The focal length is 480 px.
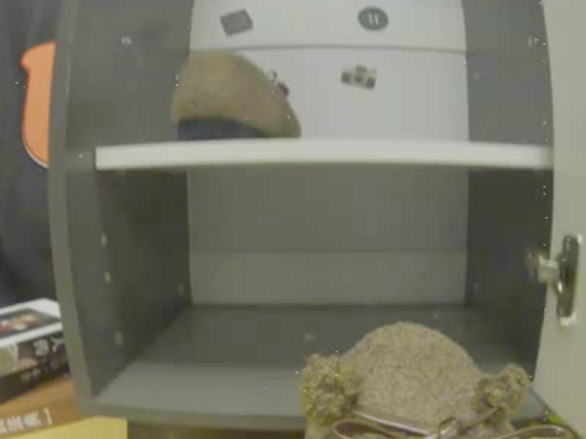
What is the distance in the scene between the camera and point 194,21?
0.573m

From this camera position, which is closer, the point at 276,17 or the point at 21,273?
the point at 276,17

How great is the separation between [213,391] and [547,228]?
289 millimetres

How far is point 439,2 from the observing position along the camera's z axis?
553mm

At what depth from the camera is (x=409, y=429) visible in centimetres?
12.6

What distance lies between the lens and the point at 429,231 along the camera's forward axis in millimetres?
556

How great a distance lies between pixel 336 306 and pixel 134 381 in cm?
26.9

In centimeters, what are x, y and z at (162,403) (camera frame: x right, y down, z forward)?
(-9.8, 15.3, 32.3)

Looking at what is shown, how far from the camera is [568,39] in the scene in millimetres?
268

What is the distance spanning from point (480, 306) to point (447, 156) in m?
0.243

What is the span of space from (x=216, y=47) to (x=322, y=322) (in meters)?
0.407

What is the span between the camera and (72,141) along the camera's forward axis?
0.323 m

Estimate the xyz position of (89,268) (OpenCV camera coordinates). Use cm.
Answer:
(-15.9, 4.1, 35.1)

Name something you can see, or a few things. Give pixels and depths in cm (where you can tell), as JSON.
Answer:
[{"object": "grey shoe cabinet", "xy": [126, 215], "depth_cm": 41.9}, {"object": "ribbon bow", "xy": [430, 424]}]

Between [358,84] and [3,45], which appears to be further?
[3,45]

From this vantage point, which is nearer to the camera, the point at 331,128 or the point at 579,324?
the point at 579,324

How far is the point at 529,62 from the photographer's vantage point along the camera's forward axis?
0.348m

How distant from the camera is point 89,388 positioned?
1.077ft
